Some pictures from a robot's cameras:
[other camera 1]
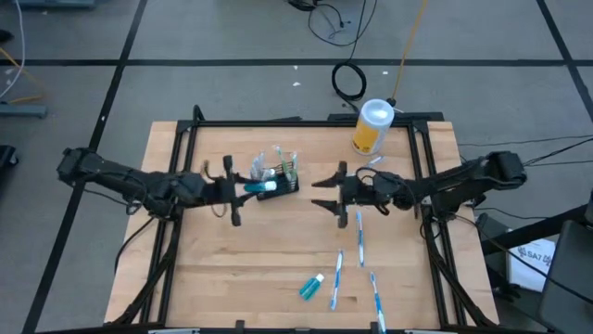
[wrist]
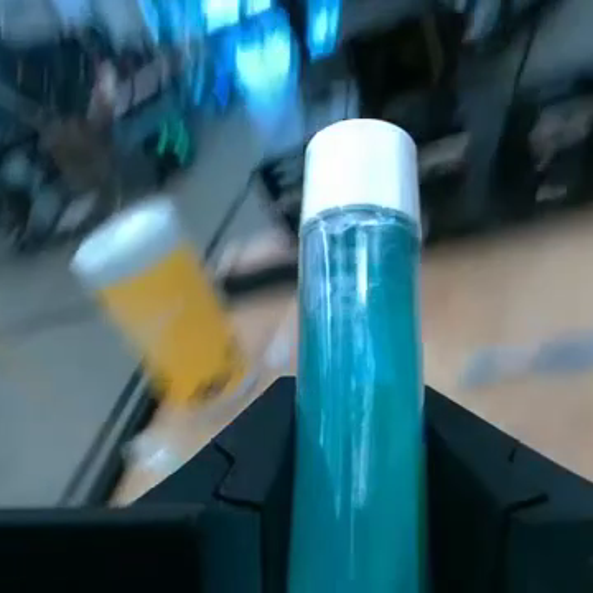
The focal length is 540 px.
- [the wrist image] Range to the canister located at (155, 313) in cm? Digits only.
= 50.4
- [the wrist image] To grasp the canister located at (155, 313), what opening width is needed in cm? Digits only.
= 10.2
